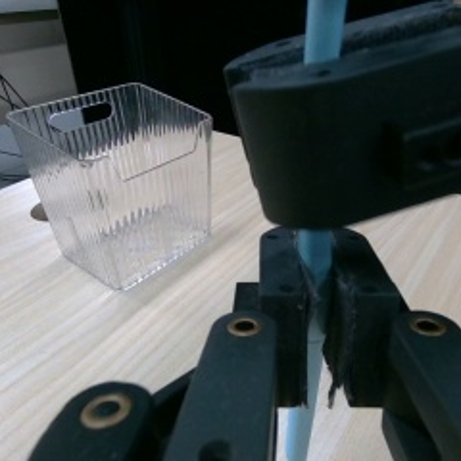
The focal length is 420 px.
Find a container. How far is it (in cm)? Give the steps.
Location: (114, 143)
Endpoints: (97, 91), (167, 263)
Size in pixels = √((167 − 97)² + (263 − 91)²) = 186 px
Actual size ≈ 14.5 cm
Distance from the camera = focal length × actual size / size in pixels = 420 × 14.5 / 186 = 32.7 cm
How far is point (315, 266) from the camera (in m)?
0.09
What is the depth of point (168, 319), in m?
0.28
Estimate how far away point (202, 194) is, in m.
0.33
